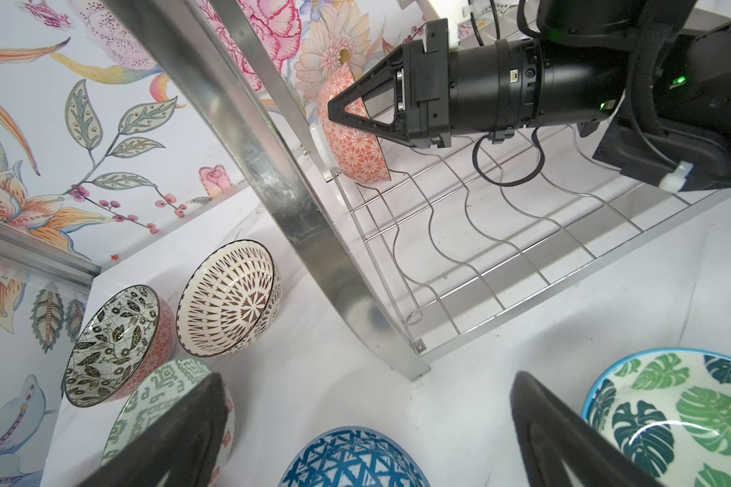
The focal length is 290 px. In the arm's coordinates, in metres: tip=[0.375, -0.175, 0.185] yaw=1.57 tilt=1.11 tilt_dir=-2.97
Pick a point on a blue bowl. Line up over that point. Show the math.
Blue bowl: at (352, 462)
Going straight down, the gripper lands at: (438, 423)
Error right in the picture ≈ -0.061 m
Error up in the picture ≈ -0.023 m
Picture right, in the arm's axes = (cos(yaw), sin(yaw)) = (cos(1.57), sin(1.57)) = (0.001, 1.000)
Picture up, in the arm's axes = (-sin(yaw), cos(yaw)) = (-1.000, 0.001)
Move = error right * picture right + error up * picture up = -0.061 * (0.001, 1.000) + (-0.023) * (-1.000, 0.001) = (0.023, -0.061) m
Target = tip + move = (0.375, -0.175) + (0.023, -0.061) = (0.398, -0.236) m
Length of the move = sqrt(0.023^2 + (-0.061)^2) = 0.065 m
Lined up before moving (within 0.02 m)? 0.065 >= 0.02, so no
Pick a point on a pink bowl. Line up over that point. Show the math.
Pink bowl: at (356, 151)
Going straight down, the gripper lands at: (438, 423)
Error right in the picture ≈ -0.031 m
Error up in the picture ≈ 0.188 m
Picture right, in the arm's axes = (cos(yaw), sin(yaw)) = (cos(1.57), sin(1.57)) = (0.001, 1.000)
Picture up, in the arm's axes = (-sin(yaw), cos(yaw)) = (-1.000, 0.001)
Move = error right * picture right + error up * picture up = -0.031 * (0.001, 1.000) + 0.188 * (-1.000, 0.001) = (-0.188, -0.031) m
Target = tip + move = (0.375, -0.175) + (-0.188, -0.031) = (0.187, -0.206) m
Length of the move = sqrt((-0.188)^2 + (-0.031)^2) = 0.191 m
Lined up before moving (within 0.02 m)? 0.191 >= 0.02, so no
